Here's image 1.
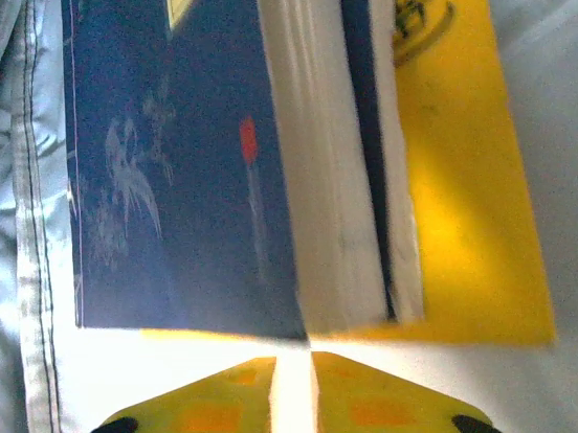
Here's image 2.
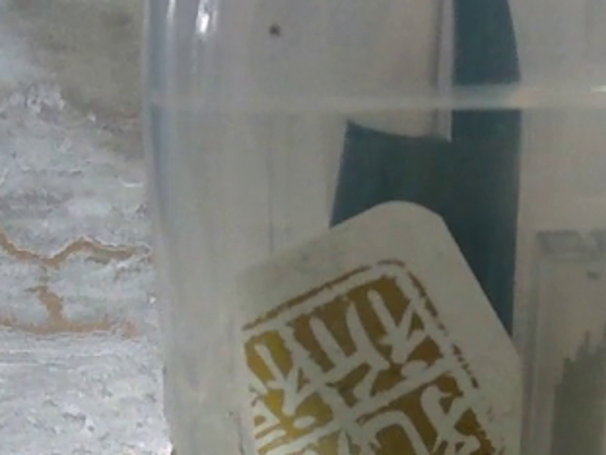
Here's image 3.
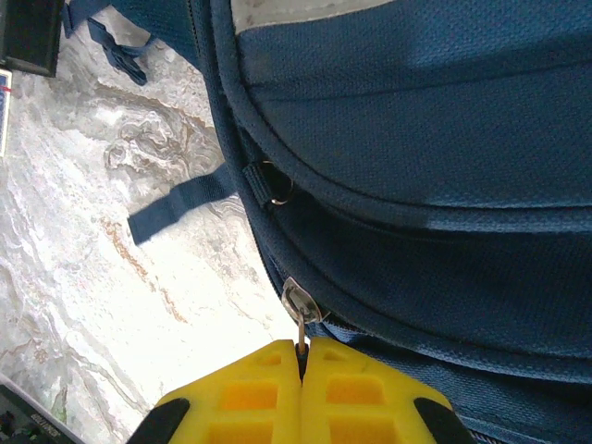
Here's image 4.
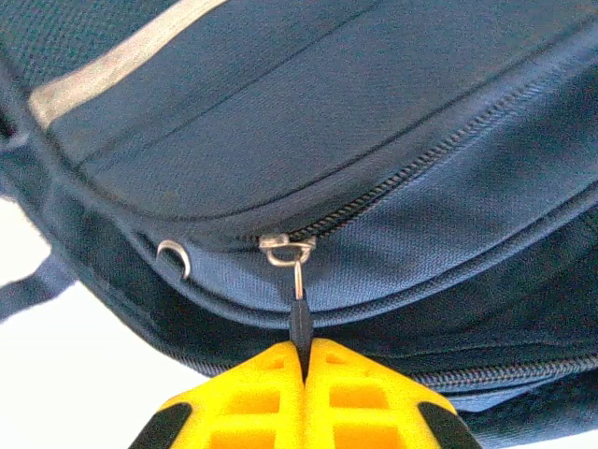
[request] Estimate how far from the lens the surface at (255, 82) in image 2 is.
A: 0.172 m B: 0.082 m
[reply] B: 0.082 m
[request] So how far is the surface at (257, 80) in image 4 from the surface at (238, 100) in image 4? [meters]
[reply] 0.007 m.
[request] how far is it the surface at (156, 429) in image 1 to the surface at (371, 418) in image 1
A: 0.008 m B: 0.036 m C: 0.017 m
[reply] B: 0.036 m
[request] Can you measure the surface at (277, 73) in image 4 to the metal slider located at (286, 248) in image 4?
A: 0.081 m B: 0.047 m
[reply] B: 0.047 m
